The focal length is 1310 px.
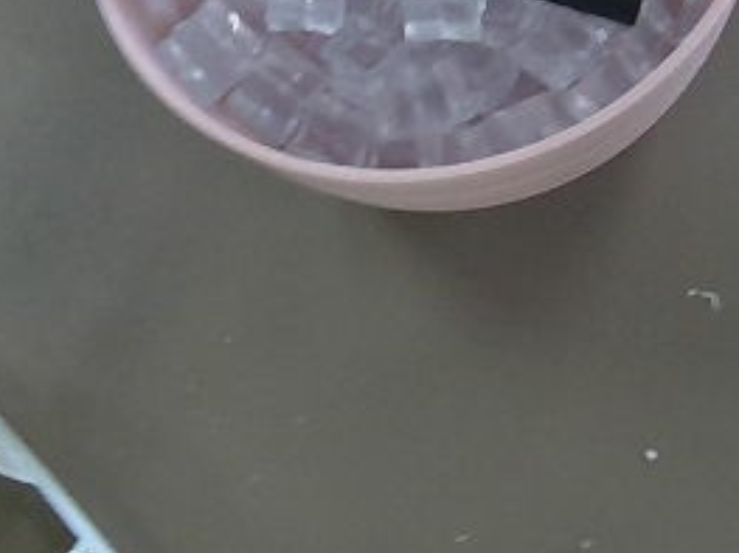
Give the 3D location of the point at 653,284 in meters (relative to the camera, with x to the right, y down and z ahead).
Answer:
(0.091, 0.003, 0.412)

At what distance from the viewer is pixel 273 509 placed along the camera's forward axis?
42.0 cm

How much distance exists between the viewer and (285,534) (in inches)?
16.37

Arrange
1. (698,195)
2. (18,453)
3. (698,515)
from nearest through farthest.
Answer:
(698,515) → (698,195) → (18,453)

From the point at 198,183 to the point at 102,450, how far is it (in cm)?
9.7

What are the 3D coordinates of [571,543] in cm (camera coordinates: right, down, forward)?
(6.1, 8.1, 39.1)

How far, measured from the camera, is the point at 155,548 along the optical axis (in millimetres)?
426

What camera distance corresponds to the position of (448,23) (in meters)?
0.41

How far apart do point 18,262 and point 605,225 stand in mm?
205

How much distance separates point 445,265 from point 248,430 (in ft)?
0.27

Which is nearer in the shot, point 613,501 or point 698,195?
point 613,501

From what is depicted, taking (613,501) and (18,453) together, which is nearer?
(613,501)

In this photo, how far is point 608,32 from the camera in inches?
15.55

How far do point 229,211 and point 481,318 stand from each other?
0.10 metres

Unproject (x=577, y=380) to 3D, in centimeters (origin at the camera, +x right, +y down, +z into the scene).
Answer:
(6.5, 3.3, 40.8)

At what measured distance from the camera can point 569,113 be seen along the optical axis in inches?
15.42

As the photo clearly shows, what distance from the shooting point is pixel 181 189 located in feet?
1.54

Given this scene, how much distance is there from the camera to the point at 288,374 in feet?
1.43

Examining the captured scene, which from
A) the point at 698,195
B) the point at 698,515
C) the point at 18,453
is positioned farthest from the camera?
the point at 18,453

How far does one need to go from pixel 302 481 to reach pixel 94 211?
0.13 m

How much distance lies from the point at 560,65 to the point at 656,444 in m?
0.12

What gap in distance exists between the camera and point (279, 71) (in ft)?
1.36

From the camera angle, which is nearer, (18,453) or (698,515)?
(698,515)
